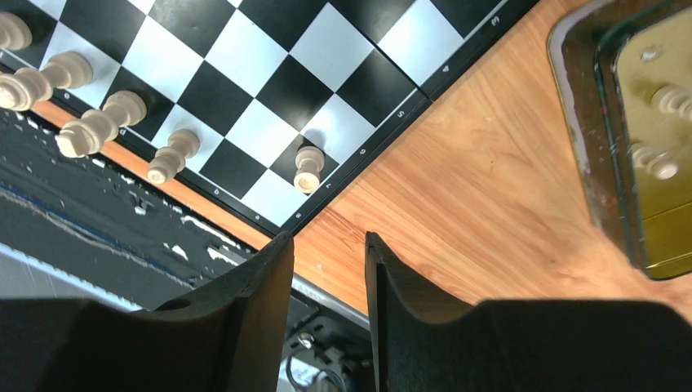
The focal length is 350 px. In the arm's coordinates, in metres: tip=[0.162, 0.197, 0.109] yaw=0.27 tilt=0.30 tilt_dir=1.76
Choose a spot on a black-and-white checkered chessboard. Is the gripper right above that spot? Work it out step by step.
Black-and-white checkered chessboard: at (277, 75)
Going straight down, the gripper lands at: (330, 157)
Error right in the image ≈ -0.027 m
Error up in the image ≈ 0.049 m
Image right, in the arm's axes = (cos(yaw), sin(yaw)) = (cos(0.27), sin(0.27)) = (0.964, 0.267)
Image up, in the arm's axes = (-sin(yaw), cos(yaw)) = (-0.267, 0.964)
Move = error right · image right + error up · image up = -0.027 · (0.964, 0.267) + 0.049 · (-0.267, 0.964) = (-0.039, 0.040) m
New position = tip + move = (0.162, 0.197) + (-0.039, 0.040) = (0.123, 0.237) m
Distance to move = √((-0.039)² + 0.040²) = 0.056 m
Lined up (within 0.02 m)? 0.056 ≥ 0.02, so no
